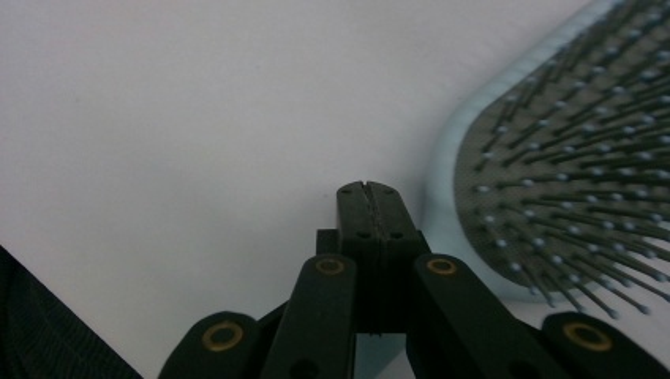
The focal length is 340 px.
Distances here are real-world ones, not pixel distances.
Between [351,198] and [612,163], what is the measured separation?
0.076 m

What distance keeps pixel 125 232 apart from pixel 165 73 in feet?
0.199

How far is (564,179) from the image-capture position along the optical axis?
0.324 ft

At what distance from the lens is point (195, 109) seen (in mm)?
127

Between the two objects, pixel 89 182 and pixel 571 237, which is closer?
pixel 571 237

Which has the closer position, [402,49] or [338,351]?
[338,351]

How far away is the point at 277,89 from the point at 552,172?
0.095 metres

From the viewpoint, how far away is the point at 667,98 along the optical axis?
9.8 cm

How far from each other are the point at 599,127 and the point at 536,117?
0.018m

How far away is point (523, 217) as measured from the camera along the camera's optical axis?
0.326 feet

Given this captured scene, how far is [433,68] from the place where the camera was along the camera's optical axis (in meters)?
0.129

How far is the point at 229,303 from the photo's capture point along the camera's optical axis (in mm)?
119

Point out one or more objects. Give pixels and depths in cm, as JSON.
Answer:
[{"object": "pale blue hairbrush", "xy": [553, 158], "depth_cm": 9.9}]

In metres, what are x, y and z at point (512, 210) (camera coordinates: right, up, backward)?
(0.052, -0.006, -0.100)

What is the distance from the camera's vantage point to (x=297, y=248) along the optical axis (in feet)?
0.396

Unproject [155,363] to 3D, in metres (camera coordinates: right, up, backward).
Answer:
(-0.061, -0.060, -0.117)

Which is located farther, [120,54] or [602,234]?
[120,54]

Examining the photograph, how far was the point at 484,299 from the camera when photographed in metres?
0.061
